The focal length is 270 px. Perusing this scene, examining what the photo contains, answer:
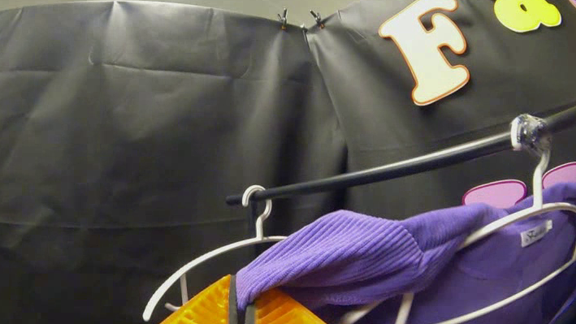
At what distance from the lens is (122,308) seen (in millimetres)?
316

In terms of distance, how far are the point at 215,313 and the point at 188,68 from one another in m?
0.579

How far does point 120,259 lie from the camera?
1.106 feet

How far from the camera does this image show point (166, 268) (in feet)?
1.248

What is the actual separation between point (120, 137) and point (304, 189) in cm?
33.8

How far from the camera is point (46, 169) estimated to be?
0.293 metres

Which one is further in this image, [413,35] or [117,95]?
[413,35]

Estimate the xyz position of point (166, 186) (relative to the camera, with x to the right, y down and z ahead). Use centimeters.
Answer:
(-21.3, 5.0, 42.0)

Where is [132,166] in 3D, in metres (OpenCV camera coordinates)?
(-0.268, 0.009, 0.393)

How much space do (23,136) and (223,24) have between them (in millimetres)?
626

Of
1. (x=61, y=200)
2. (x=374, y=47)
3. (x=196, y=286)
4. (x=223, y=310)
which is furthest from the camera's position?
(x=374, y=47)

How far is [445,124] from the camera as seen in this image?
1.756 feet

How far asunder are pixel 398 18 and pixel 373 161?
478 millimetres

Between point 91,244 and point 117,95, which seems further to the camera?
point 117,95

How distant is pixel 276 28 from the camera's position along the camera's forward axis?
2.595 feet

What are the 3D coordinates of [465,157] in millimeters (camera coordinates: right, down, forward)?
(162, -3, 196)

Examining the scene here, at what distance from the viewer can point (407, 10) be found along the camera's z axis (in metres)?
0.571

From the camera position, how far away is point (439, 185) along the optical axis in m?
0.541

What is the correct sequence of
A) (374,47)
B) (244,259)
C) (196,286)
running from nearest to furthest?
1. (196,286)
2. (244,259)
3. (374,47)

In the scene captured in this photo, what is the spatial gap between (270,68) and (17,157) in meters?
0.661

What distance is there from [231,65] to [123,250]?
54.3 centimetres

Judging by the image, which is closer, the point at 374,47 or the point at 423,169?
the point at 423,169

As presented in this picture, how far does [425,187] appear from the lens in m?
0.568
